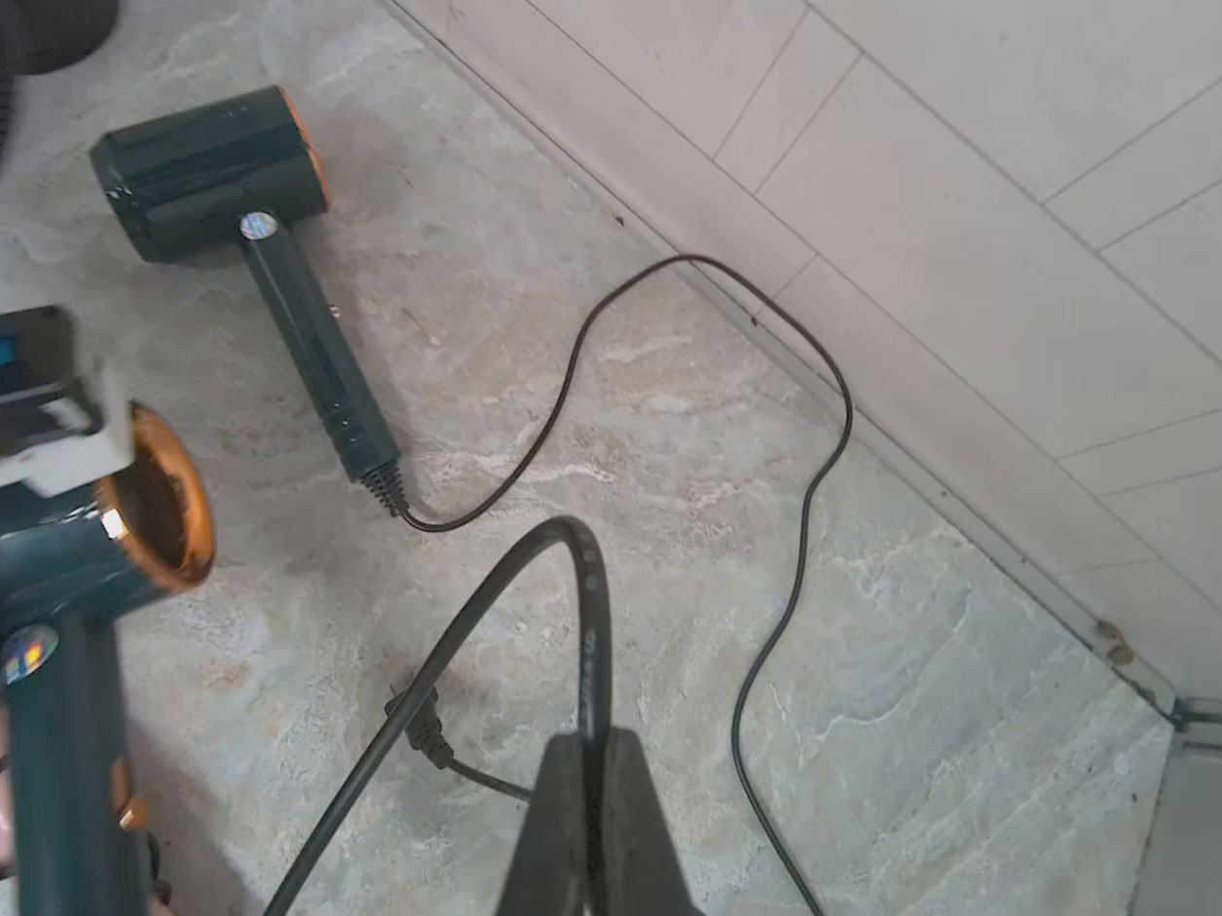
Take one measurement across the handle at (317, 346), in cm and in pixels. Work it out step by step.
True size ≈ 16.6 cm
Opposite edges: (254, 212), (376, 470)
Apparent size = sqrt((376 - 254)^2 + (470 - 212)^2) = 285 px
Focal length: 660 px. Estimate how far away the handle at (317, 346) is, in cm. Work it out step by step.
Distance from the camera = focal length * true size / apparent size = 660 * 16.6 / 285 = 38.4 cm
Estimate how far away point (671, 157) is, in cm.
48.5
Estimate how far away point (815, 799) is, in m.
0.419
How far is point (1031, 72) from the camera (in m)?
0.313
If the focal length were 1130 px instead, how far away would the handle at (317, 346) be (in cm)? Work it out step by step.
Distance from the camera = focal length * true size / apparent size = 1130 * 16.6 / 285 = 65.8 cm
